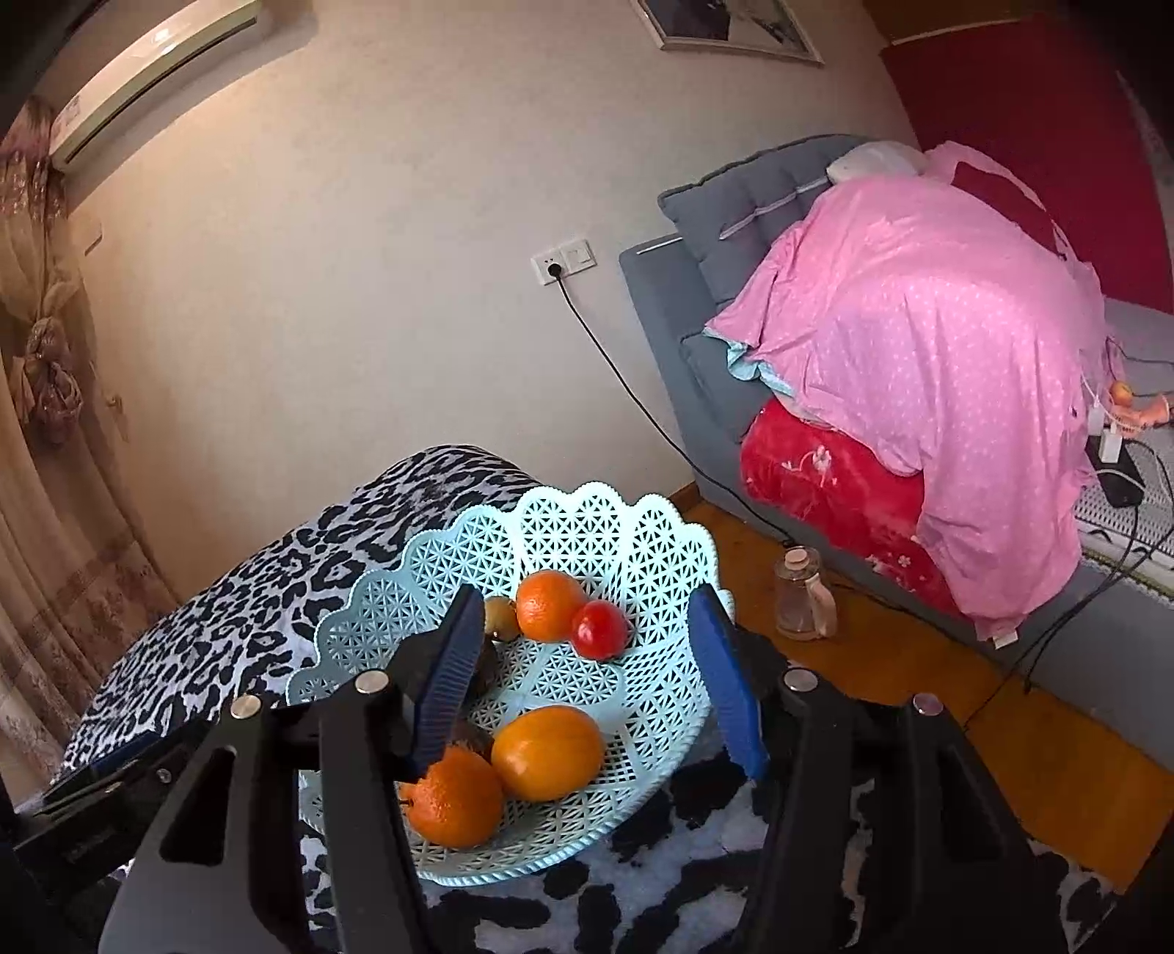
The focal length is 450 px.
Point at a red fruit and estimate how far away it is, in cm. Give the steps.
Location: (600, 630)
Edges: (574, 617), (625, 647)
Size in pixels = sqrt((625 - 574)^2 + (647 - 617)^2) = 59 px
Actual size ≈ 2.8 cm
Distance from the camera = focal length * actual size / size in pixels = 450 * 2.8 / 59 = 21.4 cm
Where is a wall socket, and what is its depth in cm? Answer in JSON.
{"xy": [562, 261], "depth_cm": 119.0}
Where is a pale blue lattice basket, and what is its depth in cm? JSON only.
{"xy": [602, 529], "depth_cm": 24.7}
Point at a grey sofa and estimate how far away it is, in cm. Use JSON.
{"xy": [705, 294], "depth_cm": 120.5}
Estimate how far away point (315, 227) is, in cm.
91.1
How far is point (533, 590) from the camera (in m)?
0.221
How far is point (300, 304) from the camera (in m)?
0.954
